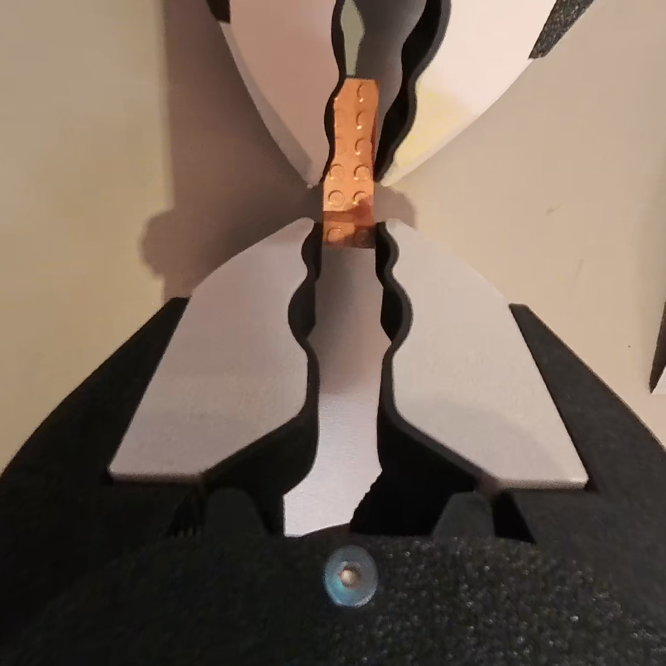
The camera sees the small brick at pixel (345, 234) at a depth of 0.134 m.
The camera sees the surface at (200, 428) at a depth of 0.074 m.
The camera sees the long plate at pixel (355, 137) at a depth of 0.134 m.
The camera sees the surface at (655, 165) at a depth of 0.177 m.
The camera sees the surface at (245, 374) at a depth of 0.081 m.
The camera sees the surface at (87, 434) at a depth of 0.073 m.
